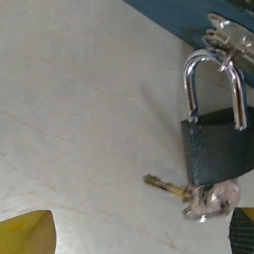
the padlock at column 220, row 148 L/R:
Right
the padlock at column 220, row 148 z distance from camera:
124 mm
